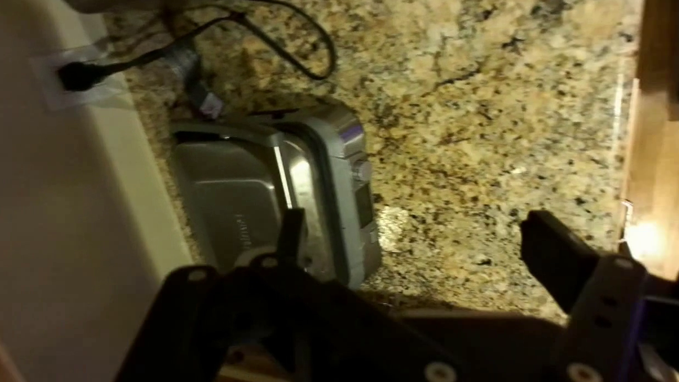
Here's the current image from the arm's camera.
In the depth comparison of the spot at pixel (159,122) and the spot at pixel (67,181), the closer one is the spot at pixel (67,181).
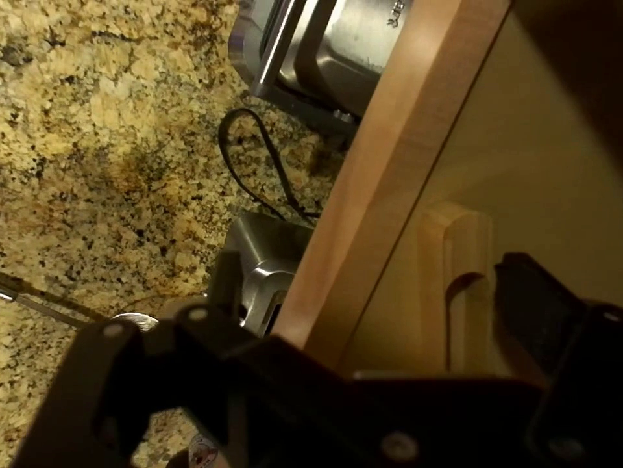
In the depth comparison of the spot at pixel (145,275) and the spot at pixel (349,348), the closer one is the spot at pixel (349,348).
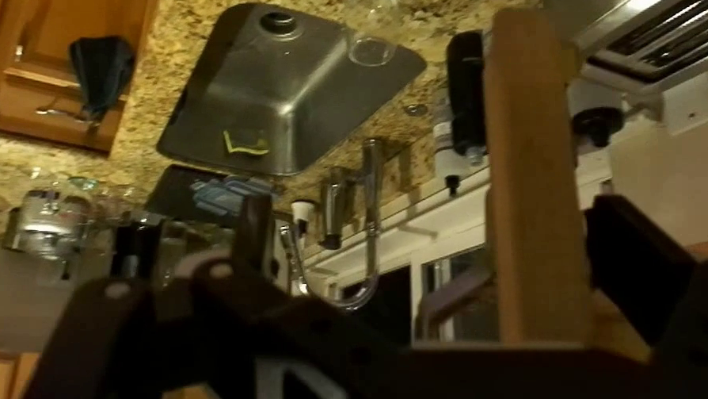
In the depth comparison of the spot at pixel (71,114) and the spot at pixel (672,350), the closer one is the spot at pixel (672,350).
